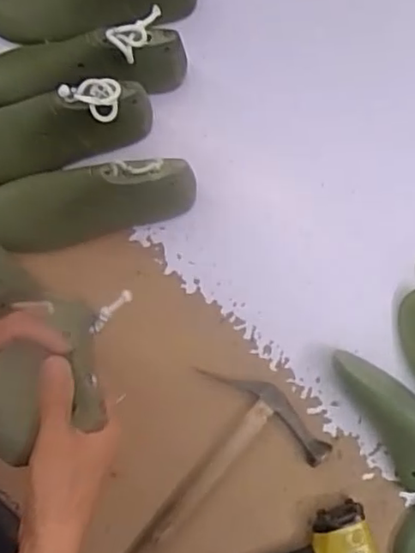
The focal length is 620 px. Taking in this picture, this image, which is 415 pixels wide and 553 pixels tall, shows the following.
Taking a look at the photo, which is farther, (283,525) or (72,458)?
(283,525)

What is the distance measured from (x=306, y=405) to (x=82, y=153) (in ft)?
1.20

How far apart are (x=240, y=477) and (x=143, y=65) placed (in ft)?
1.48

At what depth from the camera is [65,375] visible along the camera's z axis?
42.7 centimetres

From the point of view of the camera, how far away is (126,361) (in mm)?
652

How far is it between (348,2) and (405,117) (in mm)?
171

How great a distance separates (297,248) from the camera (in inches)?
27.66

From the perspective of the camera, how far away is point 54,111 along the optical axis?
25.37 inches

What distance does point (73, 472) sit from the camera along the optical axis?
0.41 metres

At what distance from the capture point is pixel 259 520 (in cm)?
60.8

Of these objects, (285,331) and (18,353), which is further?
(285,331)

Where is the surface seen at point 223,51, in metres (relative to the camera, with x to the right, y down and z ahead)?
(0.019, -0.274, 0.753)

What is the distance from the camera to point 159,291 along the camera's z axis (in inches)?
26.77

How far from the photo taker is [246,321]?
2.218ft

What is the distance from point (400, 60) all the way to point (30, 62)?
44.9 cm

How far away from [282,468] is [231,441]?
5.8 cm

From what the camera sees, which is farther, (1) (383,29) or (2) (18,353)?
(1) (383,29)

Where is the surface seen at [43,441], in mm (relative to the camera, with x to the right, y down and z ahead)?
(-107, 108, 407)

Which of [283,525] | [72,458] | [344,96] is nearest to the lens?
[72,458]

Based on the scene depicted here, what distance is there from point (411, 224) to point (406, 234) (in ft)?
0.05

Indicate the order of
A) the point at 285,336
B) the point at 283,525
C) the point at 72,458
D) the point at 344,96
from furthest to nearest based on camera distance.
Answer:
the point at 344,96, the point at 285,336, the point at 283,525, the point at 72,458

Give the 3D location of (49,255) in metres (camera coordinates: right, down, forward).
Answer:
(-0.174, -0.023, 0.686)

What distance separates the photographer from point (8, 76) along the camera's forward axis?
2.289 ft
